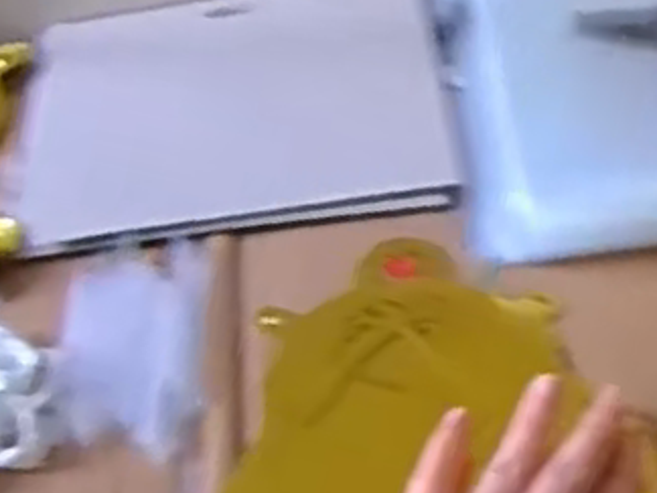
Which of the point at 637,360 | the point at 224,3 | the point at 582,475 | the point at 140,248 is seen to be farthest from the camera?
the point at 224,3

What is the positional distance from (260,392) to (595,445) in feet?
0.454

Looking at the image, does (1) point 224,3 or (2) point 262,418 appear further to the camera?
(1) point 224,3

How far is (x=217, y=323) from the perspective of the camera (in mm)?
601

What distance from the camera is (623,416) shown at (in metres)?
0.536

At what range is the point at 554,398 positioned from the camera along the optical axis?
540 millimetres

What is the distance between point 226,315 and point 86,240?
87 mm

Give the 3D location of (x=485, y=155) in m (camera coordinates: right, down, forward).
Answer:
(0.070, -0.041, 0.636)

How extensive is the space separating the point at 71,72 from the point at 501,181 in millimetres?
245

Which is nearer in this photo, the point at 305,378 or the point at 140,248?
the point at 305,378

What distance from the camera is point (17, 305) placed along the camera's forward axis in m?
0.624

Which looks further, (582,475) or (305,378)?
(305,378)

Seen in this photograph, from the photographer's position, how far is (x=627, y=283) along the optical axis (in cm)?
59.7

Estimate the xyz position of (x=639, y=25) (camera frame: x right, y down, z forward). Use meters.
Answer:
(0.153, -0.108, 0.696)

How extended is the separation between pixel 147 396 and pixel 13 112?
208 millimetres

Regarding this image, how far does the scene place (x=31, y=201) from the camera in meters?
0.669

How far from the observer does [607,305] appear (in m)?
0.588

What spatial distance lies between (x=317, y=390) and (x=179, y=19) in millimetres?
257

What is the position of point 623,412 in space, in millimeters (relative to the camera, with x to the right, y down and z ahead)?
(111, 63, 537)

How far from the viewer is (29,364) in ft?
1.948

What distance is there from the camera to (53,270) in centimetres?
63.9

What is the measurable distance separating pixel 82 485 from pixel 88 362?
0.057 metres

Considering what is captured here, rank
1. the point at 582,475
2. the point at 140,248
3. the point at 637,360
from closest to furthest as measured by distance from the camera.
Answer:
1. the point at 582,475
2. the point at 637,360
3. the point at 140,248
